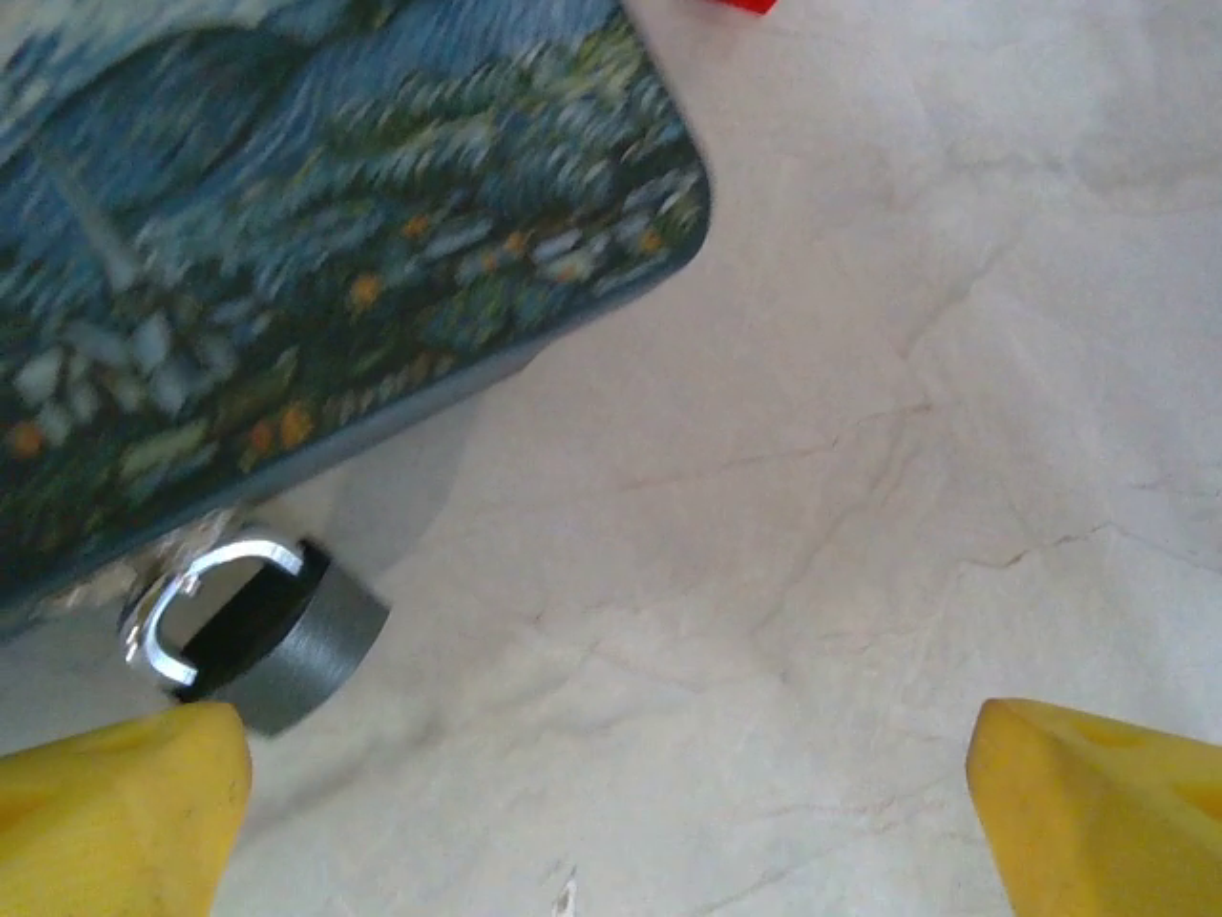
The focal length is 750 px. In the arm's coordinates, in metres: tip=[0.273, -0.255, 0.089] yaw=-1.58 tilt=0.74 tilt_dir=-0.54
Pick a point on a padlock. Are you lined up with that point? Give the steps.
Padlock: at (256, 619)
Where the gripper would land if lowered straight down: (461, 682)
Gap right in the picture ~ -0.040 m
Gap up in the picture ~ 0.015 m
Picture right, in the arm's axes = (cos(yaw), sin(yaw)) = (cos(-1.58), sin(-1.58)) = (-0.009, -1.000)
Picture up, in the arm's axes = (-sin(yaw), cos(yaw)) = (1.000, -0.009)
Move = gap right * picture right + gap up * picture up = -0.040 * (-0.009, -1.000) + 0.015 * (1.000, -0.009) = (0.015, 0.040) m
Target = tip + move = (0.273, -0.255) + (0.015, 0.040) = (0.288, -0.215) m
Distance to move = sqrt(0.015**2 + 0.040**2) = 0.043 m
Lined up (within 0.02 m)? 0.043 >= 0.02, so no
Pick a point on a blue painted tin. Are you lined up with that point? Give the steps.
Blue painted tin: at (325, 268)
Where the gripper would land if lowered straight down: (461, 682)
Gap right in the picture ~ -0.036 m
Gap up in the picture ~ 0.055 m
Picture right, in the arm's axes = (cos(yaw), sin(yaw)) = (cos(-1.58), sin(-1.58)) = (-0.009, -1.000)
Picture up, in the arm's axes = (-sin(yaw), cos(yaw)) = (1.000, -0.009)
Move = gap right * picture right + gap up * picture up = -0.036 * (-0.009, -1.000) + 0.055 * (1.000, -0.009) = (0.055, 0.036) m
Target = tip + move = (0.273, -0.255) + (0.055, 0.036) = (0.328, -0.219) m
Distance to move = sqrt(0.055**2 + 0.036**2) = 0.066 m
Lined up (within 0.02 m)? 0.066 >= 0.02, so no
